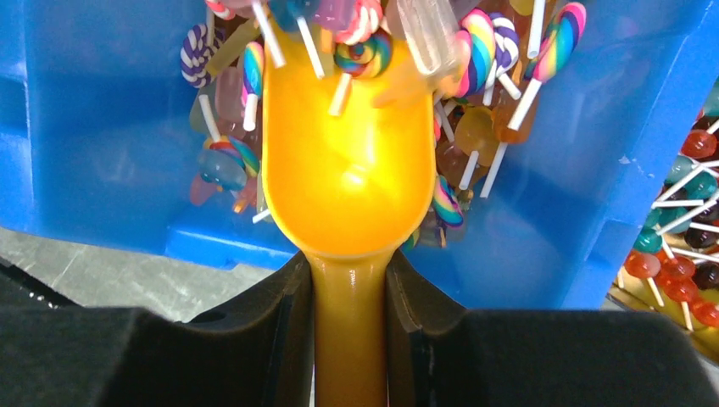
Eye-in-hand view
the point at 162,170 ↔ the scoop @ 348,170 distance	6.8 centimeters
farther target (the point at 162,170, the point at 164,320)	the point at 162,170
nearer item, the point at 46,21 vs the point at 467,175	the point at 46,21
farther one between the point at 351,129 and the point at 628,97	the point at 351,129
